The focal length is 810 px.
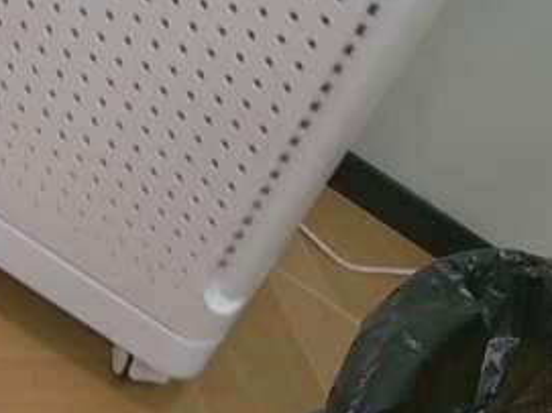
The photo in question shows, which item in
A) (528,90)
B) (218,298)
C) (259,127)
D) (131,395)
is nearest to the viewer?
(259,127)

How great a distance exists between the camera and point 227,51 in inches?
19.59

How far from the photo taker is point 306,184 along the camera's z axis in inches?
21.20

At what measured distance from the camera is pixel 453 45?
97.9 centimetres

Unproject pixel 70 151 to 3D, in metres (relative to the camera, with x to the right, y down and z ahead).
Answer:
(-0.142, -0.037, 0.564)

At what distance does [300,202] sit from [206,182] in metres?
0.07

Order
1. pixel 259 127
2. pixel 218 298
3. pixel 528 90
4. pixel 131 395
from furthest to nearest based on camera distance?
pixel 528 90
pixel 131 395
pixel 218 298
pixel 259 127

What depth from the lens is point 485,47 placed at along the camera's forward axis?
96.7 centimetres

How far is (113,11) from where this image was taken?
510mm

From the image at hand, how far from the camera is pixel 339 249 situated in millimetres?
1003

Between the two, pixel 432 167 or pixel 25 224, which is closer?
pixel 25 224

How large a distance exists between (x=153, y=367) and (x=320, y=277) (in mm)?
350

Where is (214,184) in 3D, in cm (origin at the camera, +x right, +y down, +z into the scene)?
(-4.0, -1.4, 53.9)

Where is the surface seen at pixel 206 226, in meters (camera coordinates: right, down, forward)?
(-0.047, 0.015, 0.555)

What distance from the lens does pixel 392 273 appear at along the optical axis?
1.01m

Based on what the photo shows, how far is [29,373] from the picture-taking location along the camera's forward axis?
0.64 m

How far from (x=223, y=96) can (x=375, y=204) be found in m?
0.60

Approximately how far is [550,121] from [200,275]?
1.893ft

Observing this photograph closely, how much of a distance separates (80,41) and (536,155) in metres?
0.65

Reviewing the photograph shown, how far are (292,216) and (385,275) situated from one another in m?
0.47

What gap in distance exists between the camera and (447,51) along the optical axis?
984mm

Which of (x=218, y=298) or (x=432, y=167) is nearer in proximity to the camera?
(x=218, y=298)

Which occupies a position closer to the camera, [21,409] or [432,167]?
[21,409]
